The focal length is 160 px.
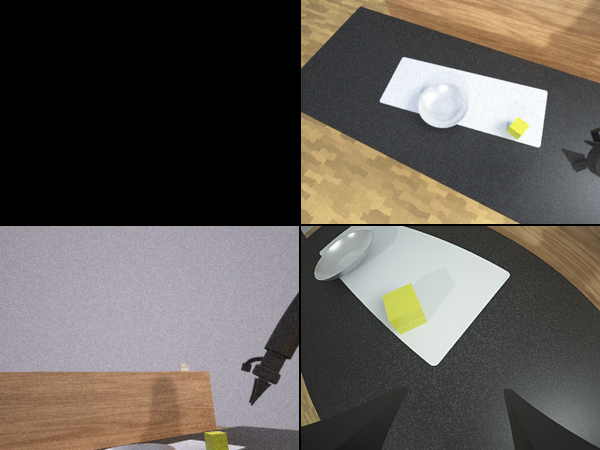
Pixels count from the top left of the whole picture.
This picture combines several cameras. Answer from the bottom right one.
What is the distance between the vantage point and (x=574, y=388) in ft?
0.604

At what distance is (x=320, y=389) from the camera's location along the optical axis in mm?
202

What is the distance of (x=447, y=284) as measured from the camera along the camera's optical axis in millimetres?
256

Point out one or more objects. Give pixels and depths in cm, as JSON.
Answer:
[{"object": "bowl", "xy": [344, 255], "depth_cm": 31.1}, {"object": "block", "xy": [404, 309], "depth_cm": 19.0}]

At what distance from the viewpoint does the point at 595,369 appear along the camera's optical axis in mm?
189

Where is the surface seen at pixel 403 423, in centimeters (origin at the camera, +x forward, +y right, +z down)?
(18.5, -6.7, 11.7)

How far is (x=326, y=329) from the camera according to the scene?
24.2cm

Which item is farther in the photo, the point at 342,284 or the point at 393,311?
the point at 342,284

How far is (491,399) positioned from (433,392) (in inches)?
3.05

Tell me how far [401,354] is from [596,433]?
363 mm

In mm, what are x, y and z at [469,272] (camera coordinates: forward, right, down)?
(265, 34, -120)

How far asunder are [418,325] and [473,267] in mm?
151

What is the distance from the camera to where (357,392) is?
0.201 m

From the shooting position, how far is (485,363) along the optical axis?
20.9 cm

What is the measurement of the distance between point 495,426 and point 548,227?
1.775 ft

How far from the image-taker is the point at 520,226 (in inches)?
15.70
